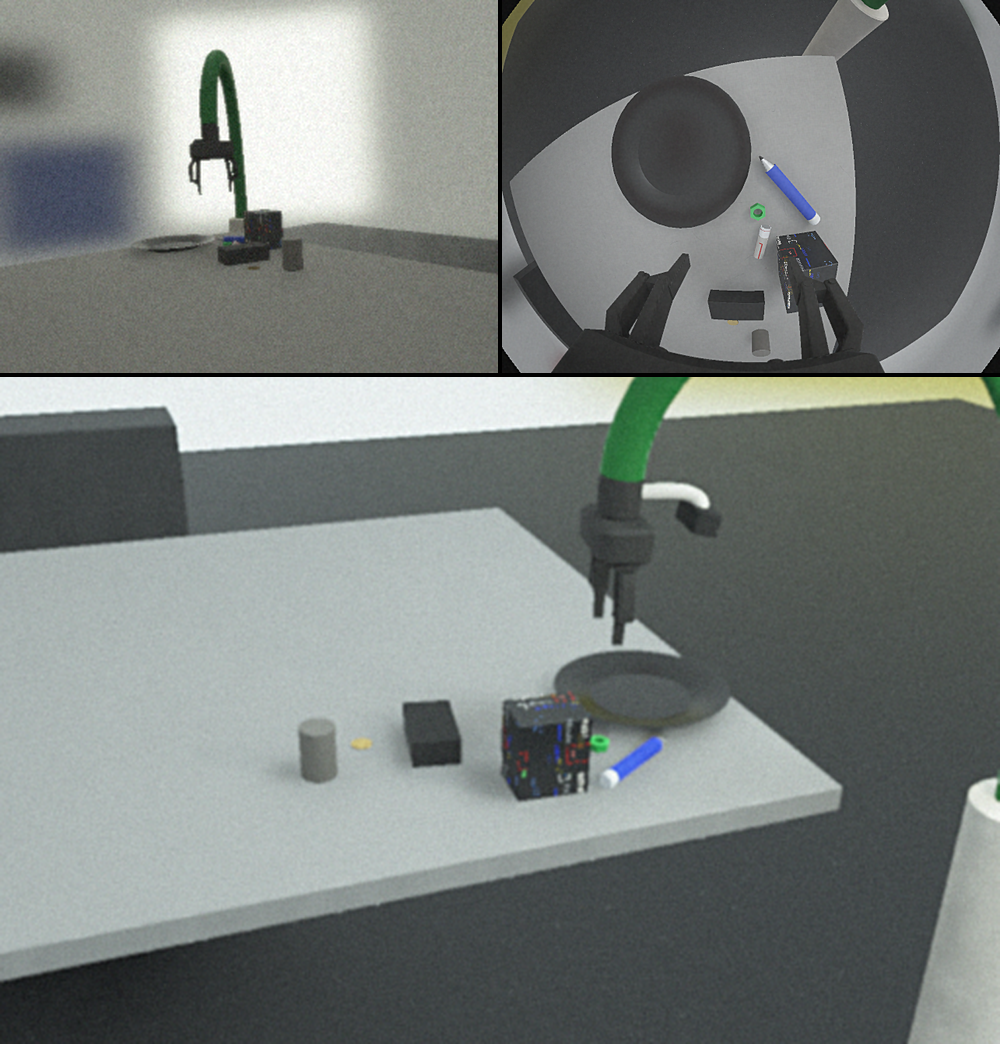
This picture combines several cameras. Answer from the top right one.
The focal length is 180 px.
To be level with the coin, the gripper must still advance 13.3 centimetres.
Getting the fingertips onto the marker requires moving 5.8 centimetres right, 2.7 centimetres up and 11.2 centimetres forward.
Compared with the jaws, the plate is off to the left.
Before approaching the block at (x=736, y=304), the arm must first move 1.4 centimetres left and 15.8 centimetres down.
Lining my fingers up with the nut takes a sideways move of 2.1 centimetres right.
For the tool tip to get to the cylinder, move it 2.8 centimetres right, 28.2 centimetres down and 9.9 centimetres forward.
Getting the TCP in line with the coin takes 2.9 centimetres left and 25.3 centimetres down.
The gripper's remaining advance to be level with the block at (x=736, y=304) is 10.2 centimetres.
